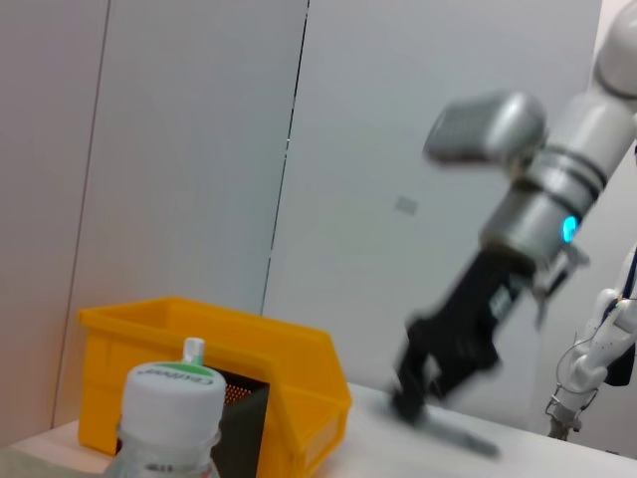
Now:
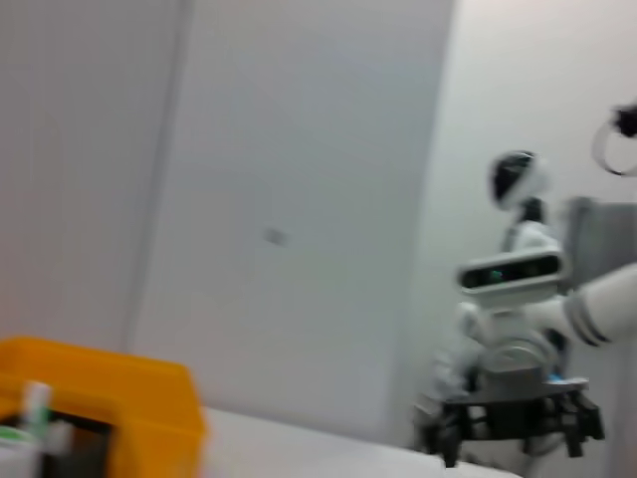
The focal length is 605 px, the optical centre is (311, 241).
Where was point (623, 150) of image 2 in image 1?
out of view
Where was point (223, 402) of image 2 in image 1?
[358, 377]
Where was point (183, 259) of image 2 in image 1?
[320, 231]
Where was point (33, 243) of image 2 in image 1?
[183, 208]
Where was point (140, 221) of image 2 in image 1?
[279, 192]
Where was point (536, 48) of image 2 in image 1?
out of view
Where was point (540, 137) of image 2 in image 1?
out of view
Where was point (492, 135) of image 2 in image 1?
out of view
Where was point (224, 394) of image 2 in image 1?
[359, 369]
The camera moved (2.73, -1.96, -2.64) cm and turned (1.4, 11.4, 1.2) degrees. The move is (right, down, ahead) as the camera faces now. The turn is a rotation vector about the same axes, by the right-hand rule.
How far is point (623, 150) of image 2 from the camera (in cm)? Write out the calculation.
Same point in image 1: out of view, so can't triangulate
Depth by eye ~ 234.7 cm
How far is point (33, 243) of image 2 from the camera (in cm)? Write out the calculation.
Same point in image 1: (183, 208)
Lens distortion: small
Without the rotation = (183, 208) rotated by (-1.4, -11.4, -1.2) degrees = (50, 225)
Parallax in y = 225 - 243 = -18 px
Pixels from centre = 225 - 241 = -16 px
Depth = (focal length * move down - pixels from centre * move ahead) / parallax = (605 * (-1.96) - (-16) * (-2.64)) / (-18) = (-1185.8 - 42.24) / (-18) = -1228.04 / (-18) = 68.2 cm
